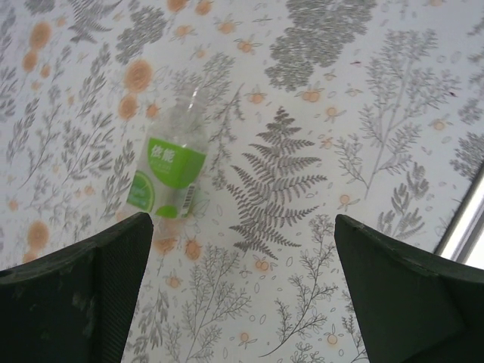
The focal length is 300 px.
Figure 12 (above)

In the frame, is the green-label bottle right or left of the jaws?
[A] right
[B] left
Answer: B
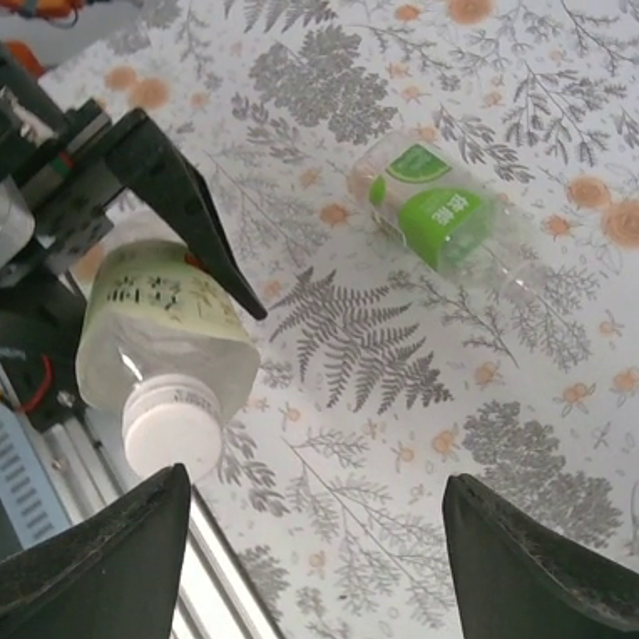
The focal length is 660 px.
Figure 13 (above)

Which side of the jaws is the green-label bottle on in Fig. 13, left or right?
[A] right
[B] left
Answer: A
